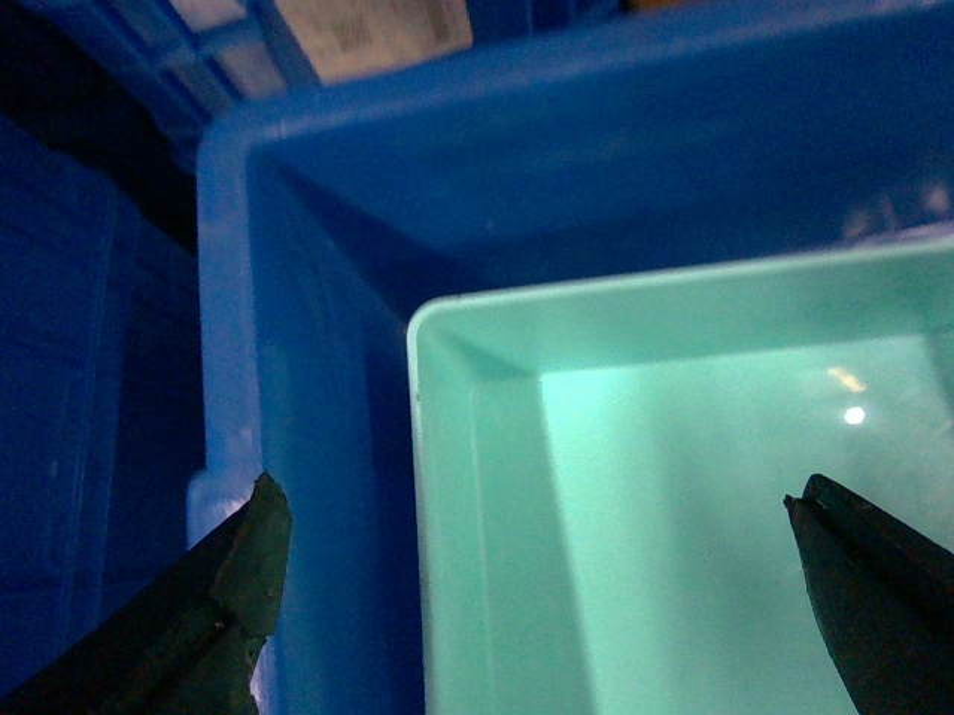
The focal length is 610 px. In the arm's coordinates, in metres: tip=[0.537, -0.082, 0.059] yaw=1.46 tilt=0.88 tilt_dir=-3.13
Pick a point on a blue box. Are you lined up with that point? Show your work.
Blue box: pixel (385, 178)
Going straight down, the gripper lands at: (572, 554)
Error right in the picture ≈ -0.051 m
Error up in the picture ≈ 0.118 m
Picture right, in the arm's axes = (cos(yaw), sin(yaw)) = (cos(1.46), sin(1.46)) = (0.111, 0.994)
Picture up, in the arm's axes = (-sin(yaw), cos(yaw)) = (-0.994, 0.111)
Move = error right × picture right + error up × picture up = -0.051 × (0.111, 0.994) + 0.118 × (-0.994, 0.111) = (-0.123, -0.038) m
Target = tip + move = (0.537, -0.082) + (-0.123, -0.038) = (0.414, -0.120) m
Distance to move = √((-0.123)² + (-0.038)²) = 0.129 m
Lined up (within 0.02 m)? 0.129 ≥ 0.02, so no
